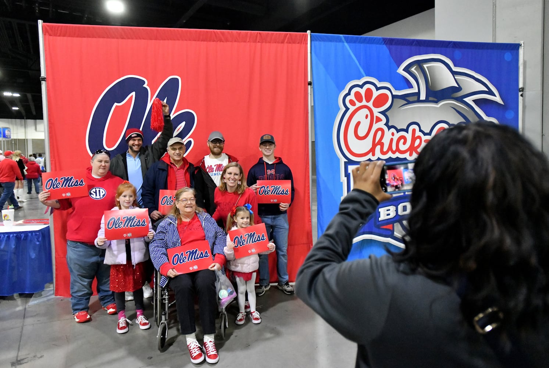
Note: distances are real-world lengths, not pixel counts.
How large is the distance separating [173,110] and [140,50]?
2.24ft

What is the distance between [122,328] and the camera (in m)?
3.01

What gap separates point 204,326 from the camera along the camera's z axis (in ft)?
8.82

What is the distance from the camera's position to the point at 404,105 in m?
4.16

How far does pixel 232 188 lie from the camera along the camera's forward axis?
11.3ft

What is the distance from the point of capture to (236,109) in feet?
12.9

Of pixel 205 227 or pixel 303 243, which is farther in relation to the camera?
pixel 303 243

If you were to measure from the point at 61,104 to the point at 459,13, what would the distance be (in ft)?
17.4

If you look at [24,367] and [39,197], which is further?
[39,197]

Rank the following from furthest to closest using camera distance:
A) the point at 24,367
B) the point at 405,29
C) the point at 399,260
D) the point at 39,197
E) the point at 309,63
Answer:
the point at 405,29, the point at 309,63, the point at 39,197, the point at 24,367, the point at 399,260

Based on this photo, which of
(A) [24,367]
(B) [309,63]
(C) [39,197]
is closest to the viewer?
(A) [24,367]

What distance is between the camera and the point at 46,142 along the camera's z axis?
345 centimetres

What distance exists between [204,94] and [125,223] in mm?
1668

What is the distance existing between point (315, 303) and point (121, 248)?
2.72 m

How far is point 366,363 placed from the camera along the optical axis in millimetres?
785

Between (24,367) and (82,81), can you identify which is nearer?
(24,367)

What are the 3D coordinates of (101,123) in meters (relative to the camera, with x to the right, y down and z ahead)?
(-1.79, -0.62, 3.66)

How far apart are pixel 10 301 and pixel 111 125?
82.2 inches

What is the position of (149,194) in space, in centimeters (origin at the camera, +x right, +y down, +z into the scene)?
(-120, 10, 339)

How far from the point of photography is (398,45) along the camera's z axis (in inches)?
162

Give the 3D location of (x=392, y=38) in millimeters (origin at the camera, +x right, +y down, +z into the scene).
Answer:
(1359, -1674, 4070)

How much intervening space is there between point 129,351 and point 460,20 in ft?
19.0

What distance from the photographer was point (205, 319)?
106 inches
